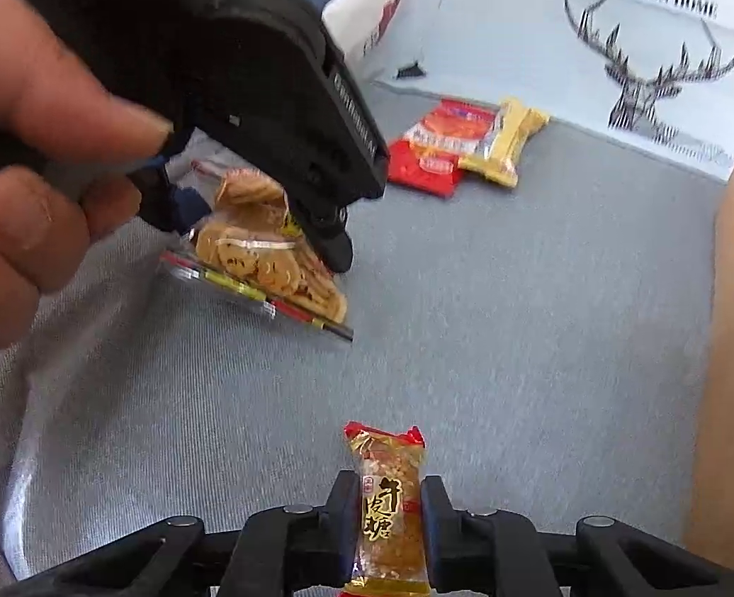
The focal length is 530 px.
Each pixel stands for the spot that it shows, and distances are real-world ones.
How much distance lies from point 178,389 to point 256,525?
0.487 ft

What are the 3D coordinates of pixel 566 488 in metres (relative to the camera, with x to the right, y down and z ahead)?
(0.074, 0.069, 0.177)

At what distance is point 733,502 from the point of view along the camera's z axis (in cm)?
12.6

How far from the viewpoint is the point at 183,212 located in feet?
0.75

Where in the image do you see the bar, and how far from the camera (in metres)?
(503, 142), 0.345 metres

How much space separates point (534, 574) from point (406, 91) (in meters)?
0.47

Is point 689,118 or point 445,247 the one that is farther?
point 689,118

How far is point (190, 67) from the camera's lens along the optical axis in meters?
0.13

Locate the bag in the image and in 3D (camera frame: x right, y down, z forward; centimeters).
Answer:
(269, 256), at (-4.1, -1.8, 22.1)

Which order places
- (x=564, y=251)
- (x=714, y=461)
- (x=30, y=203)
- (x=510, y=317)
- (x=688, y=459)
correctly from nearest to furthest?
(x=30, y=203)
(x=714, y=461)
(x=688, y=459)
(x=510, y=317)
(x=564, y=251)

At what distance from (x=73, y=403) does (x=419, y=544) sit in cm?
16.6

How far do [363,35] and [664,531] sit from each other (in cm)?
39.1

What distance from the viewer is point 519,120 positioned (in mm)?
367

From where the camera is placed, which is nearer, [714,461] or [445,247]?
[714,461]

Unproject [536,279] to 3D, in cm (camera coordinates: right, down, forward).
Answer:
(8.8, -1.1, 26.8)

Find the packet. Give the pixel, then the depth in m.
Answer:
(432, 146), 0.365 m

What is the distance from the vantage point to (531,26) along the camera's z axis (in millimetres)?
504

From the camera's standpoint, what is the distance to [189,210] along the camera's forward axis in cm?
23.0

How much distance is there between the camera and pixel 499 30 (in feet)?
1.70

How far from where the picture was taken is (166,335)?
243mm
